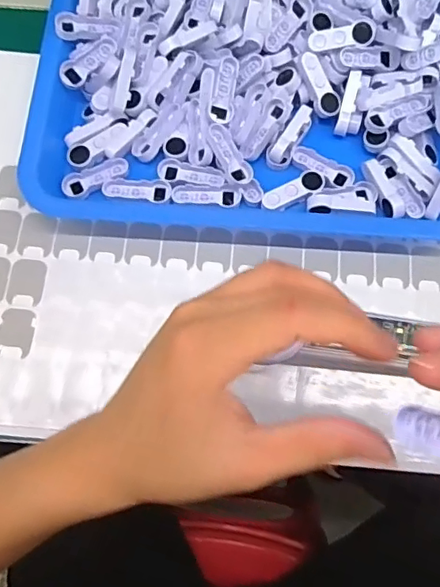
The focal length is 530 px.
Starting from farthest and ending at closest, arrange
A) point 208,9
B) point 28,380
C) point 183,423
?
point 208,9 > point 28,380 > point 183,423

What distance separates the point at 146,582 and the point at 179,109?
41.9 cm

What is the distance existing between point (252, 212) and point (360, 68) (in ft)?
0.459

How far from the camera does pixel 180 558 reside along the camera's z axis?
526 millimetres

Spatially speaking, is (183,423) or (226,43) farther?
(226,43)

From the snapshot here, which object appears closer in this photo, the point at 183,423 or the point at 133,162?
the point at 183,423

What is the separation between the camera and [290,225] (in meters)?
0.390

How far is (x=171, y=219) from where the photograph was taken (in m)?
0.392

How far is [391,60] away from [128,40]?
0.675 feet

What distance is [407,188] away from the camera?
15.27 inches

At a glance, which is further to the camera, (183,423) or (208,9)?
(208,9)

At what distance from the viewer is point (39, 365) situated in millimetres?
369

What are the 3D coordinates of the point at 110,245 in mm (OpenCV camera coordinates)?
(-80, -37, 391)

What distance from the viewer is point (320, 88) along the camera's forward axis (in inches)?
15.48

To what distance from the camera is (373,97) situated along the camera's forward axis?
0.387 meters

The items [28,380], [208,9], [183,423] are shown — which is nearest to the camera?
[183,423]

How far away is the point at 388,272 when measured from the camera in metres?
0.384

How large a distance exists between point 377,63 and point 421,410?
12.19 inches

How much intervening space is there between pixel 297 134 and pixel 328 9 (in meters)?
0.105

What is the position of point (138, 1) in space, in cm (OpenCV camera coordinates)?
(-6.4, -23.0, 40.3)

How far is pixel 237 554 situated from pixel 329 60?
1.685 feet

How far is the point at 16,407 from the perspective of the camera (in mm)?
362

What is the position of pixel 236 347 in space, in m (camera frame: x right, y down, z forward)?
(0.006, 0.019, 0.191)
